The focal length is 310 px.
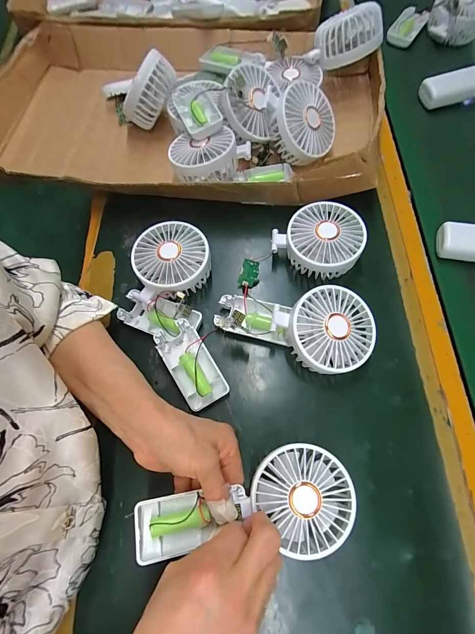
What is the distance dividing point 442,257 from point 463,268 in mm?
30

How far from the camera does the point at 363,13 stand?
0.436 meters

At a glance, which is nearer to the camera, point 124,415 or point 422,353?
point 124,415

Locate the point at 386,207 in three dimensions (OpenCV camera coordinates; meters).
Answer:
(0.193, -0.137, 0.409)

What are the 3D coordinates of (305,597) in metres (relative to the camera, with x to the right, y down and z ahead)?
(0.060, 0.247, 0.247)

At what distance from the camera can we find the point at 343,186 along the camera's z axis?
0.385 meters

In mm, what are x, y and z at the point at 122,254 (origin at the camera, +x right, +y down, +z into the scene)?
(-149, -78, 415)

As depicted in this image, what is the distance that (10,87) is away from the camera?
20.10 inches

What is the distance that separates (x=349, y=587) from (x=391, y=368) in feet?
0.687

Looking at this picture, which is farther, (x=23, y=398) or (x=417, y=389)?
(x=417, y=389)

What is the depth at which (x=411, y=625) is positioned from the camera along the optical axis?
23.7 centimetres

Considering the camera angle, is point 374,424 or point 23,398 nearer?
point 23,398

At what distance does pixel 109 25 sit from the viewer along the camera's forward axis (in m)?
0.554

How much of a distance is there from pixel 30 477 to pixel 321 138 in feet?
1.560

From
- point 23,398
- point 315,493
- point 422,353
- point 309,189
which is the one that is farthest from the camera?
point 309,189

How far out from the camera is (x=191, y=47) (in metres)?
0.567

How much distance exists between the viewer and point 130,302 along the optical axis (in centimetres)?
38.0

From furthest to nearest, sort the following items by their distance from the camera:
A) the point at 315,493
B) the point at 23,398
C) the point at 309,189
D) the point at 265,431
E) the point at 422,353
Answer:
1. the point at 309,189
2. the point at 422,353
3. the point at 265,431
4. the point at 315,493
5. the point at 23,398

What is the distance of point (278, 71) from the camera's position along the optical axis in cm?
46.8

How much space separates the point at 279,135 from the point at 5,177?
14.22 inches

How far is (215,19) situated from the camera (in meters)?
0.520

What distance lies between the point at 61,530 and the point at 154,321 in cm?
20.9

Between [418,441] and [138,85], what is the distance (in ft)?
1.804
